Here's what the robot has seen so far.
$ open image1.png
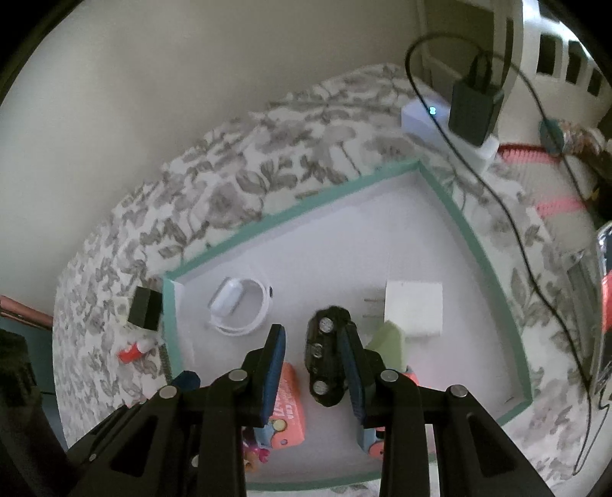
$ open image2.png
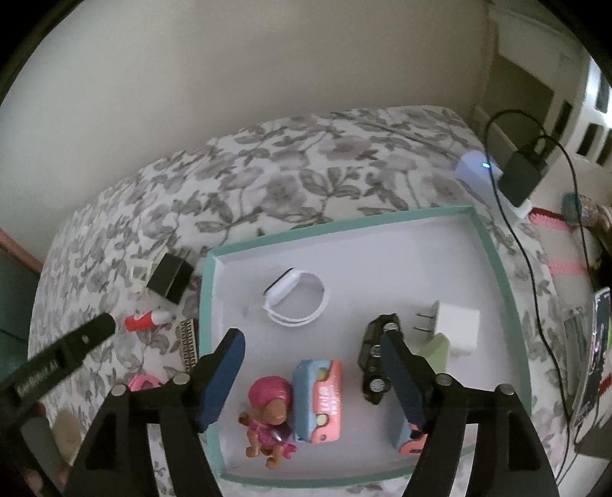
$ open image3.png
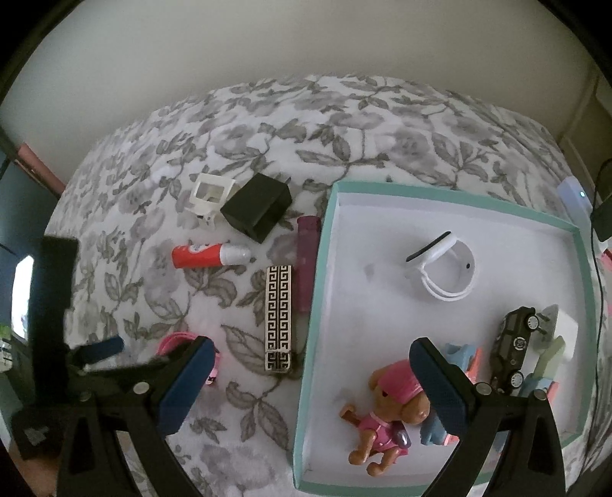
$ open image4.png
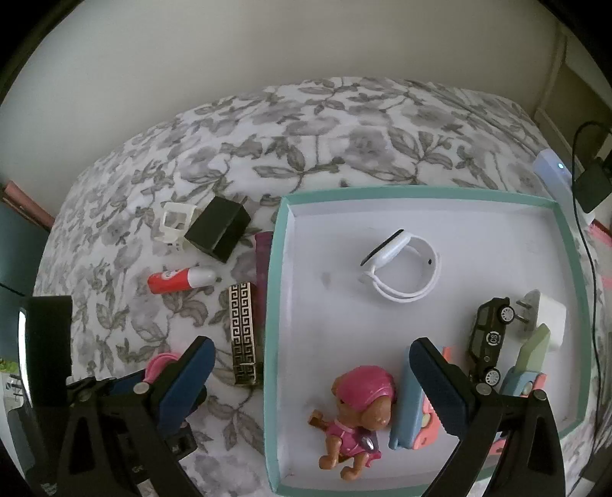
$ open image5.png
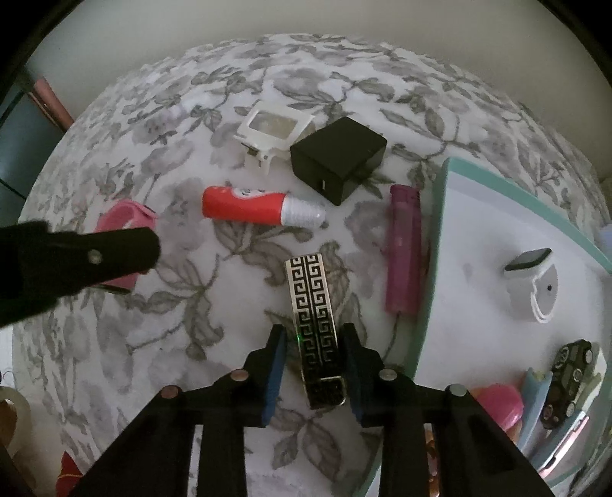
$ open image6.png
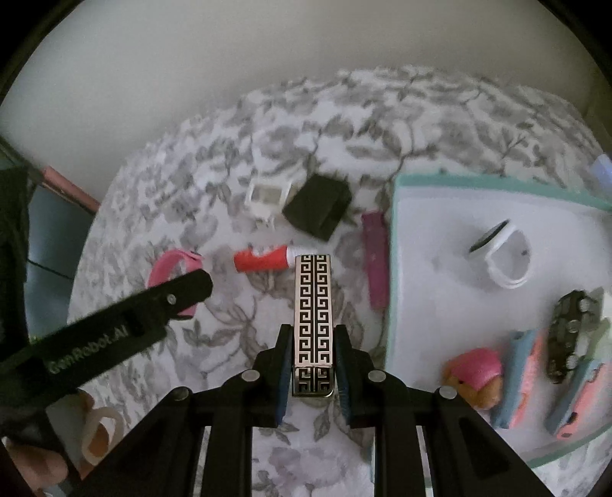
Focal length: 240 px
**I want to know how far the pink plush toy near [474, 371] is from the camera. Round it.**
Around 4 in

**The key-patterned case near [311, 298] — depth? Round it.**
Around 5 in

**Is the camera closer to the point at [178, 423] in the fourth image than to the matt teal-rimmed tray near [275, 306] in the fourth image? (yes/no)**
Yes

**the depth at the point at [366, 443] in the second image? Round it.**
Around 6 in

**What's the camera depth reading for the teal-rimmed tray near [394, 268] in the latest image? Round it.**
Around 6 in

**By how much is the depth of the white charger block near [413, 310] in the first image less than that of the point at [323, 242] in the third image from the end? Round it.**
2 in

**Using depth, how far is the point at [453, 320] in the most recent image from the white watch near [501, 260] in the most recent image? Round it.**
Around 3 in

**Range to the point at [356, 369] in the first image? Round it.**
Around 3 in

